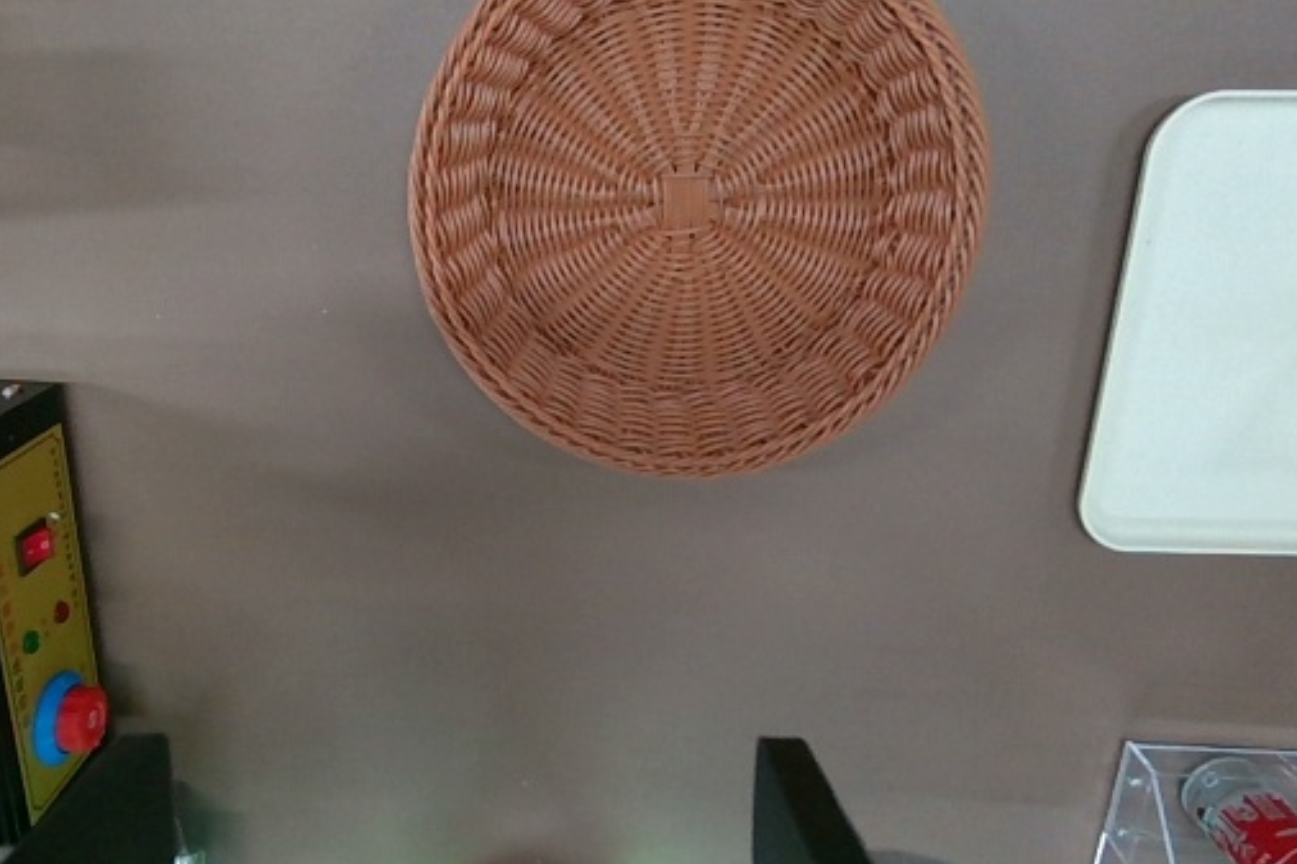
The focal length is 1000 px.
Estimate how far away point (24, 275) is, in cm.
60.0
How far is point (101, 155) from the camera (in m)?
0.573
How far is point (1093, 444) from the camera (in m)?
0.587
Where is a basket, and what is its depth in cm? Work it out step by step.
Position in the image: (701, 152)
Edges: (411, 185), (985, 185)
Apparent size = 985 - 411 = 574 px
Actual size ≈ 28.8 cm
Distance from the camera = focal length · actual size / apparent size = 1000 · 28.8 / 574 = 50.2 cm
